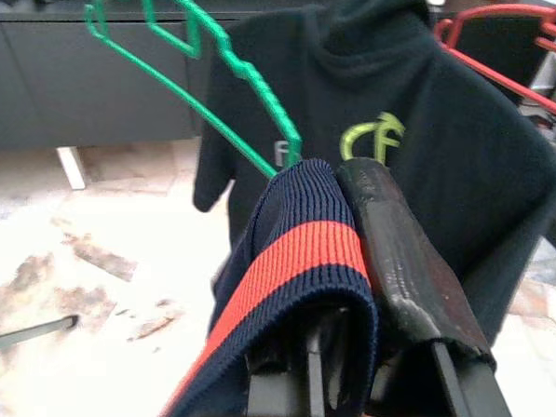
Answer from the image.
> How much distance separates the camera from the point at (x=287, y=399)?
About 6.9 cm from the camera.
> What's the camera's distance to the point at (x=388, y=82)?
Around 30.5 cm.
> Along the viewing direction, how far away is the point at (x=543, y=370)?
Close to 91.5 cm.
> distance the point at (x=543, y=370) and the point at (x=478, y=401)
About 110.0 cm apart.
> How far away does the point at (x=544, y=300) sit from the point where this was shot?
I'd say 106.6 cm.
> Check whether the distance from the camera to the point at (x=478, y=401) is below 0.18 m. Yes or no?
Yes.
